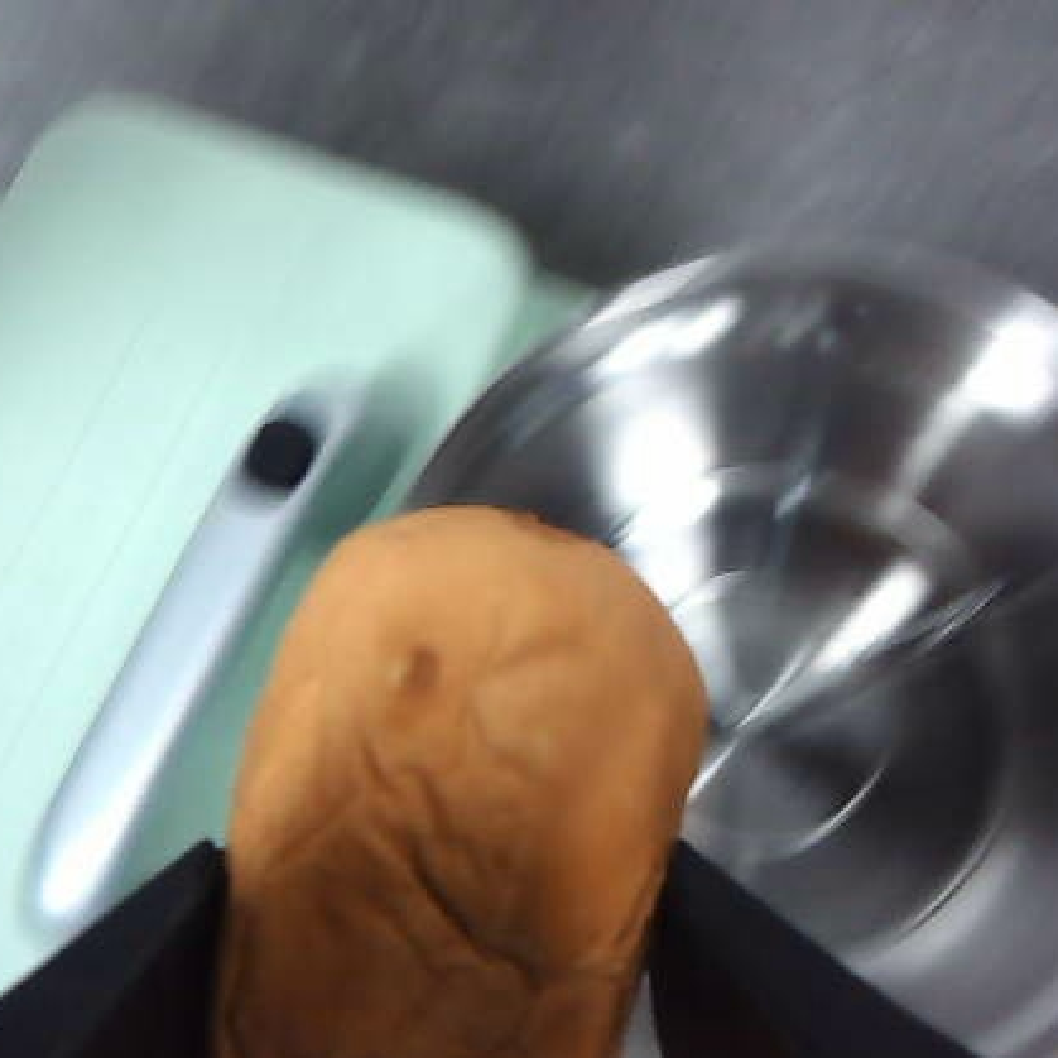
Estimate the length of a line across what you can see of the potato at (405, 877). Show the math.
Actual size ≈ 4.0 cm
Edge pixels: (228, 833), (645, 937)
Apparent size = sqrt((645 - 228)^2 + (937 - 833)^2) = 430 px
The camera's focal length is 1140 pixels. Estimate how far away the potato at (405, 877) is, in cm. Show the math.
Depth = focal length * actual size / apparent size = 1140 * 4.0 / 430 = 10.6 cm
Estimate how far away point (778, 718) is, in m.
0.243
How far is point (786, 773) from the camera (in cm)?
24.2
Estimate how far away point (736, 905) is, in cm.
10.3
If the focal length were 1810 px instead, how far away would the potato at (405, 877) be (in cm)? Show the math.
Depth = focal length * actual size / apparent size = 1810 * 4.0 / 430 = 16.8 cm
